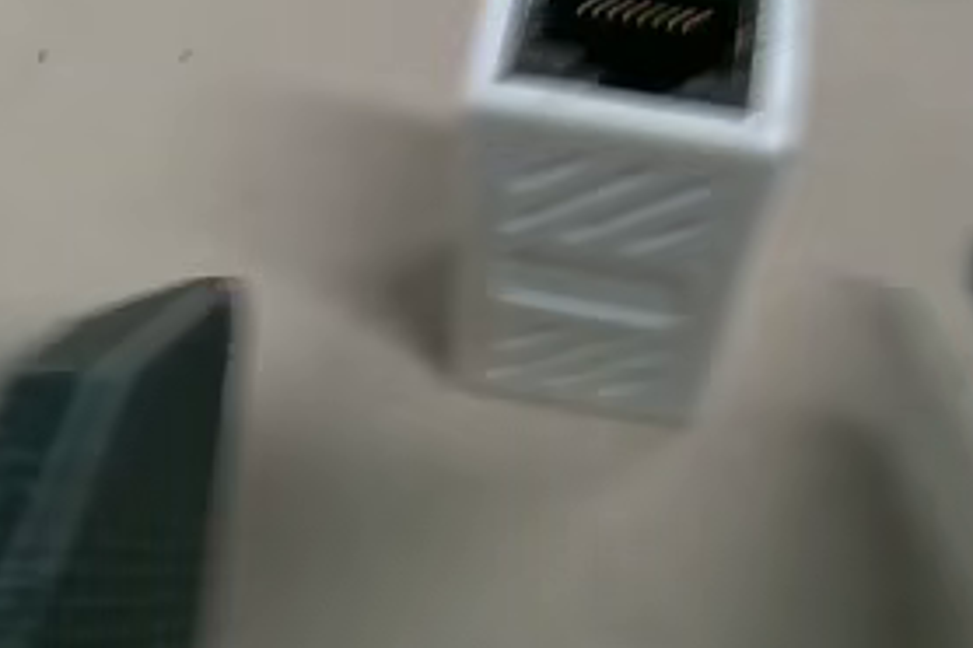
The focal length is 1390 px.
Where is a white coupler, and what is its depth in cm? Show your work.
Pixel: (628, 159)
Edge pixels: (464, 143), (771, 194)
Span in pixels = √((771 − 464)² + (194 − 143)²) = 311 px
Actual span ≈ 1.9 cm
Distance from the camera = focal length × actual span / span in pixels = 1390 × 1.9 / 311 = 8.5 cm
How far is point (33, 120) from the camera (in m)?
0.12
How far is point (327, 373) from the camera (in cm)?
10.7
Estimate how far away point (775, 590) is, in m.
0.10
